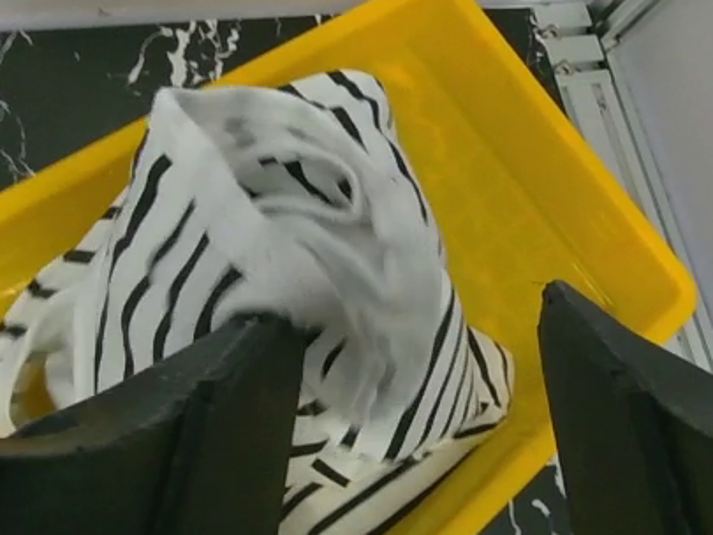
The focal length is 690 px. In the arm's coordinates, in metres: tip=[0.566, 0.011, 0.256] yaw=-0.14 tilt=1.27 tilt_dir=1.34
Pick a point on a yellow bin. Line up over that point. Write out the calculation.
Yellow bin: pixel (530, 208)
Going straight down, the gripper lands at: (292, 405)
Offset right in the image ~ 0.144 m
Offset up in the image ~ 0.128 m
Image right, in the arm's axes = (cos(yaw), sin(yaw)) = (cos(-0.14), sin(-0.14)) = (0.990, -0.140)
Image up, in the arm's axes = (-sin(yaw), cos(yaw)) = (0.140, 0.990)
Move = offset right * image right + offset up * image up = 0.144 * (0.990, -0.140) + 0.128 * (0.140, 0.990) = (0.160, 0.107) m
New position = tip + move = (0.566, 0.011) + (0.160, 0.107) = (0.726, 0.118) m
Distance to move = sqrt(0.160**2 + 0.107**2) = 0.192 m
Lined up before the move (within 0.02 m)? 0.192 >= 0.02, so no
